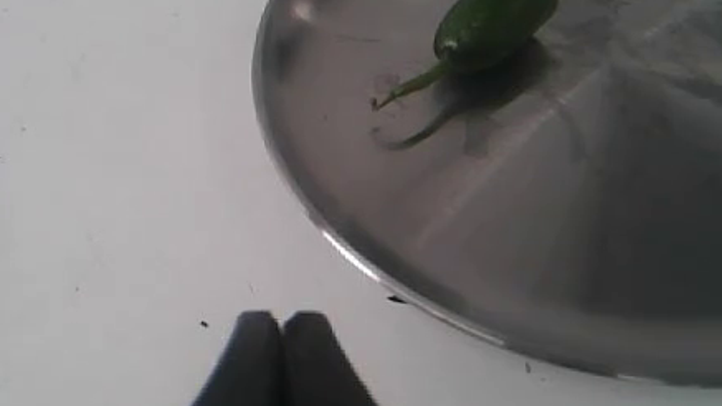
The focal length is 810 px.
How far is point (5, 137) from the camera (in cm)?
31.3
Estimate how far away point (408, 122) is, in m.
0.288
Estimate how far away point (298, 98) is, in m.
0.300
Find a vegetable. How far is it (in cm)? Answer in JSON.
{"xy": [489, 25], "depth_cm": 28.6}
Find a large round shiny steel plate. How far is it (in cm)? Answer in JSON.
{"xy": [595, 208], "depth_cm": 25.4}
